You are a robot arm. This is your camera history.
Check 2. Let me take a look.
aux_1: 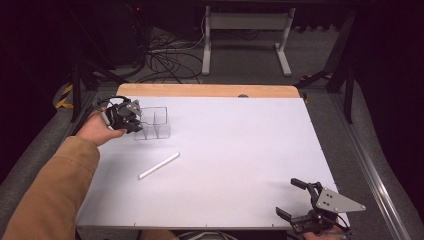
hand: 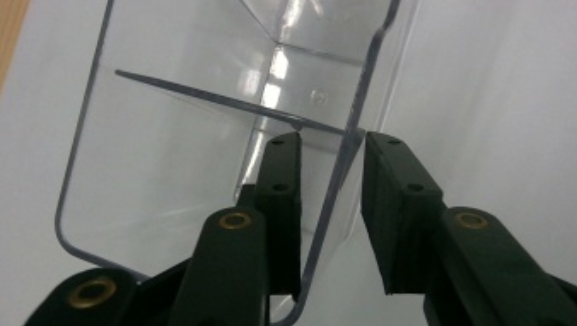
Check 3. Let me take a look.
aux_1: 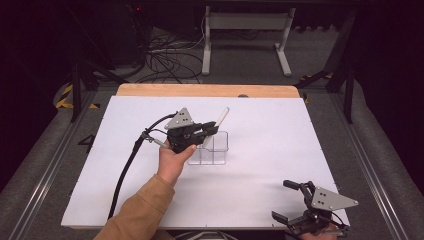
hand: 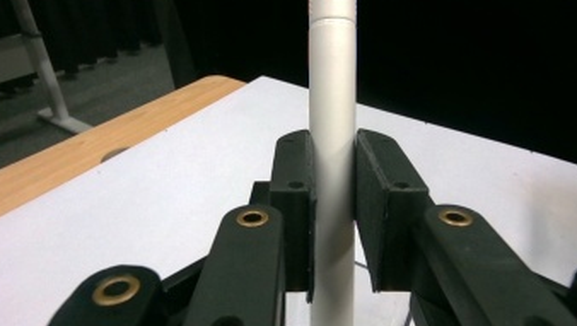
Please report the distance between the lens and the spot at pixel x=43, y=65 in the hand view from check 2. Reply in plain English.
23.8 centimeters from the camera.
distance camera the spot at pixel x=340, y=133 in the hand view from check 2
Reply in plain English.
It's 17.4 centimeters away.
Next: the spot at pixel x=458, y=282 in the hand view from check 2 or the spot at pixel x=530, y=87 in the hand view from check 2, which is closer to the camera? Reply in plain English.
The spot at pixel x=458, y=282 in the hand view from check 2 is closer to the camera.
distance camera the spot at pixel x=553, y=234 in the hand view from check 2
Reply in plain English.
Somewhere near 15.4 centimeters.
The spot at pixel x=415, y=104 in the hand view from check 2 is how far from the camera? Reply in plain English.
17.3 centimeters, roughly.
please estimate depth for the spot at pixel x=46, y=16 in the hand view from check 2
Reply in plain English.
It's 23.7 centimeters away.
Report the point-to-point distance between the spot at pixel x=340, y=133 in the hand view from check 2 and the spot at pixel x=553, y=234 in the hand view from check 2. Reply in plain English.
roughly 10.4 centimeters
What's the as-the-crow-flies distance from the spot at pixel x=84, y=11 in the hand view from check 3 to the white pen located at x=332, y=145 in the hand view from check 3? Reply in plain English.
I'd say 249.7 centimeters.
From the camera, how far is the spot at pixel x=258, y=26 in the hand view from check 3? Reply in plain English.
It's about 87.7 centimeters away.
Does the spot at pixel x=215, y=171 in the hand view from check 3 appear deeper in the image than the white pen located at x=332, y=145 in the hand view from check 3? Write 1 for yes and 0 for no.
1
